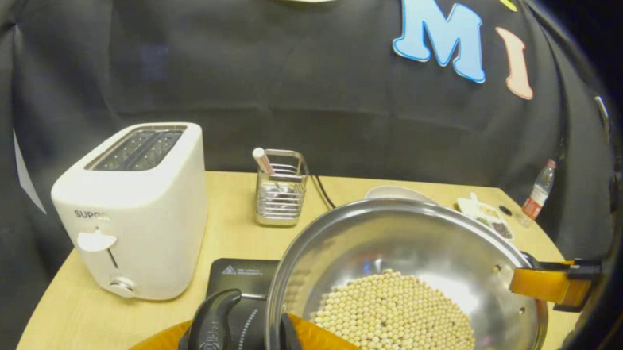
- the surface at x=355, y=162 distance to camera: 68.3 centimetres.
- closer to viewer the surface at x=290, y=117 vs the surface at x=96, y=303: The surface at x=96, y=303.
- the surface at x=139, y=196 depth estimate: 16.8 centimetres.
